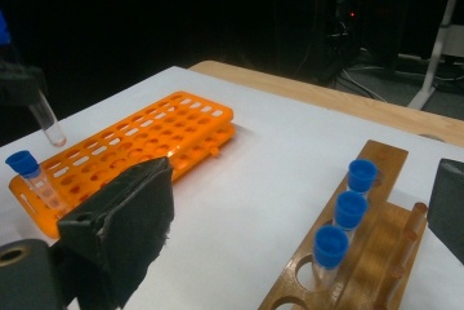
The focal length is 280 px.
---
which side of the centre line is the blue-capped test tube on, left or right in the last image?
Right.
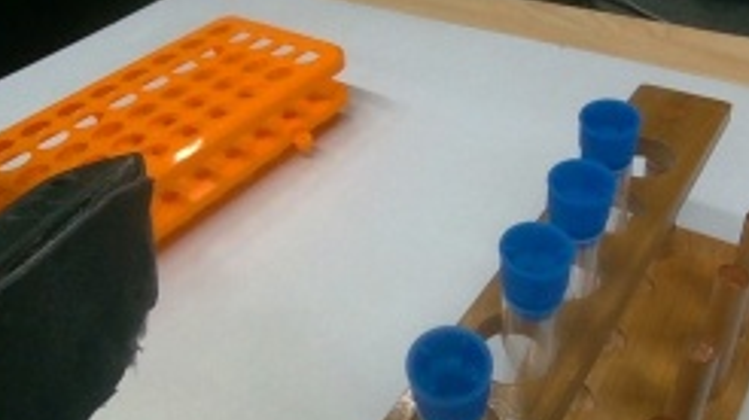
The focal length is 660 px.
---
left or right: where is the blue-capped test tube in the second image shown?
Right.
